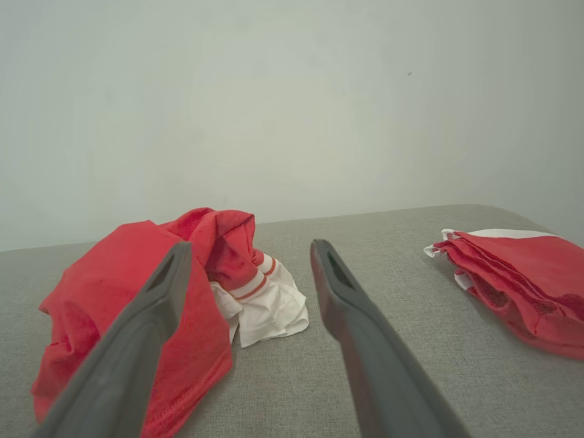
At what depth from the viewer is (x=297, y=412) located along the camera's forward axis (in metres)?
0.199

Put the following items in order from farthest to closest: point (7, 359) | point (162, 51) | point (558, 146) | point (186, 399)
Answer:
1. point (558, 146)
2. point (162, 51)
3. point (7, 359)
4. point (186, 399)

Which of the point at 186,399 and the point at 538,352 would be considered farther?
the point at 538,352

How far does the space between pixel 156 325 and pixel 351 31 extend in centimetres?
60.1

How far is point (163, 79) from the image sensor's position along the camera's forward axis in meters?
0.559

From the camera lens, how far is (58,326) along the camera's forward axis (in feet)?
0.556

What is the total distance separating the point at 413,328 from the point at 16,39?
32.04 inches

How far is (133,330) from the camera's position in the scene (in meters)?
0.067

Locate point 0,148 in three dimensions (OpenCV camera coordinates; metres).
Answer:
(-0.640, -0.159, 0.593)

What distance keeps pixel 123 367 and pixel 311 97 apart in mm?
585

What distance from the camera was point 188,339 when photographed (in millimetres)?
192

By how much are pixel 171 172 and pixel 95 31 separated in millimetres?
282

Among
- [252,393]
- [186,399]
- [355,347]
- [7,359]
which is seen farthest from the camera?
[7,359]

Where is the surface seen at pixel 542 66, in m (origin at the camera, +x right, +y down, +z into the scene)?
(0.441, -0.268, 0.566)

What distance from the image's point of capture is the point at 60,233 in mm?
664

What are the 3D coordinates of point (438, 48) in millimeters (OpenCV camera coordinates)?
(252, -295, 555)

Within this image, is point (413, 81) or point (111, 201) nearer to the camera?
point (413, 81)

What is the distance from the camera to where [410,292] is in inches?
11.74

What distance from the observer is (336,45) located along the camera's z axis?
55.0 centimetres

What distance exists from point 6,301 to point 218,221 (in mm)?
335

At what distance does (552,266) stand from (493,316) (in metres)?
0.081

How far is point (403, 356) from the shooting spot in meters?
0.067

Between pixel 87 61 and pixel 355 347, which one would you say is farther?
pixel 87 61
